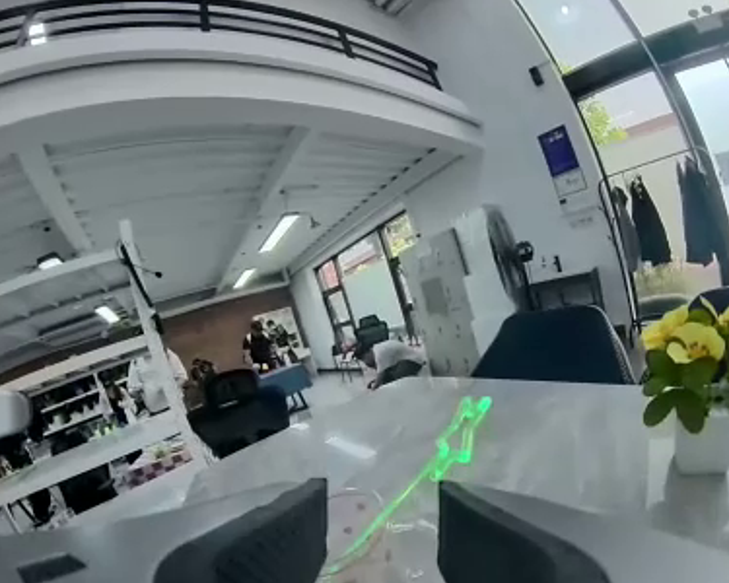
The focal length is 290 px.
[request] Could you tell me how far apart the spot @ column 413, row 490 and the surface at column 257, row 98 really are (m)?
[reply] 2.00 m
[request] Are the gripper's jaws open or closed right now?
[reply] The gripper is open, with a clear gap between its two dark jaws.
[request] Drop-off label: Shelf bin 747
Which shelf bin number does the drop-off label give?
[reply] Bin 747
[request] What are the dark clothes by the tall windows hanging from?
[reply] They are hanging from a clothes rack next to the glass.
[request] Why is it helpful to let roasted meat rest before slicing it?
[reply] Resting lets the juices settle back into the meat, so less runs out when it is cut.
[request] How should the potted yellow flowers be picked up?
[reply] Grip the pot gently by its sides and keep it upright, without squeezing the petals or leaves.
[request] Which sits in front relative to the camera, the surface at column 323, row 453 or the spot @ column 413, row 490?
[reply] the spot @ column 413, row 490
